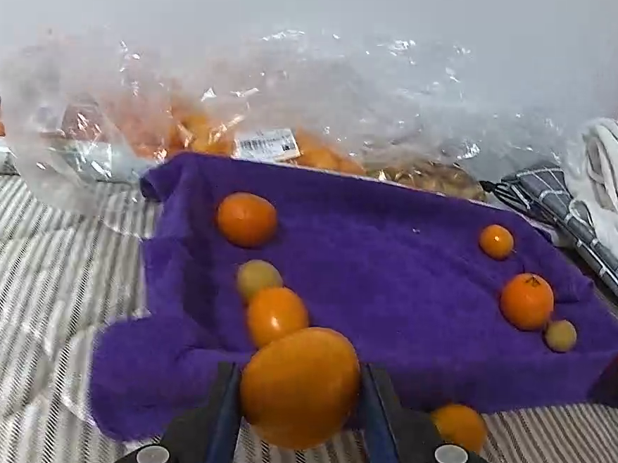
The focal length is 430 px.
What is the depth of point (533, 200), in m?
0.469
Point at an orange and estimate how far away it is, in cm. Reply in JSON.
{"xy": [297, 383], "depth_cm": 10.6}
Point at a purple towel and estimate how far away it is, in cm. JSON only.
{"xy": [386, 266], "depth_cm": 31.8}
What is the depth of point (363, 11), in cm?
41.6
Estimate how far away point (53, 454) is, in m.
0.145
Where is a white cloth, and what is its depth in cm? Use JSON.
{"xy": [606, 170], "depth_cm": 42.1}
